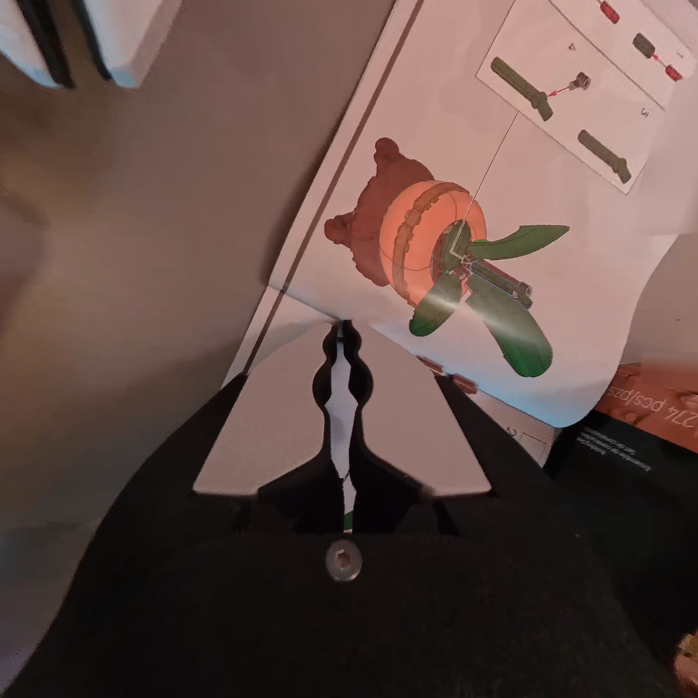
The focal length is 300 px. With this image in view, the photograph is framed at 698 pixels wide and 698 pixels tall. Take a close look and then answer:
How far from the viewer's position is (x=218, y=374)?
143 millimetres

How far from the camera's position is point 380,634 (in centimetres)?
4.2

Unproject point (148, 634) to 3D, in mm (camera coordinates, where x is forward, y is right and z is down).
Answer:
(41, -28, 39)

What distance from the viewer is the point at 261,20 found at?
0.385ft

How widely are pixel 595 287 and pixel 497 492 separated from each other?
0.154 metres

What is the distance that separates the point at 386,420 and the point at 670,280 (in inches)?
7.80

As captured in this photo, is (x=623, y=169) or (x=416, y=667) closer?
(x=416, y=667)

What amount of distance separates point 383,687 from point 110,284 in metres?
0.155

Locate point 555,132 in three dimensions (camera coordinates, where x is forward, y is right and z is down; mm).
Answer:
(144, 96, -101)

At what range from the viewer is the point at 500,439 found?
0.075 metres

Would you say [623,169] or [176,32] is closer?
[176,32]

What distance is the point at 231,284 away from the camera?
5.33 inches

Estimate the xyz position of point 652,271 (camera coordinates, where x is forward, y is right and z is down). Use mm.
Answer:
(167, 163, -42)

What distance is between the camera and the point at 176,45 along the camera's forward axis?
115 mm

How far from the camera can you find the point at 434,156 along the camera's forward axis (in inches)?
5.41

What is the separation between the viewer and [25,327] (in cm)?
12.6

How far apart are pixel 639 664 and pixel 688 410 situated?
14.0cm

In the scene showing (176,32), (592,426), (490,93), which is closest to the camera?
(176,32)

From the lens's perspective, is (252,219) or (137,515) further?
(252,219)

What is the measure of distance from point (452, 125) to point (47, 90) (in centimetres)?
16.0

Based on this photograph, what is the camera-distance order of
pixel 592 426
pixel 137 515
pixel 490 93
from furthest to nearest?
pixel 592 426 > pixel 490 93 > pixel 137 515

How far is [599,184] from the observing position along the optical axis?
0.152 m

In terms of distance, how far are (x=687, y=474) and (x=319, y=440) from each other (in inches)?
6.06
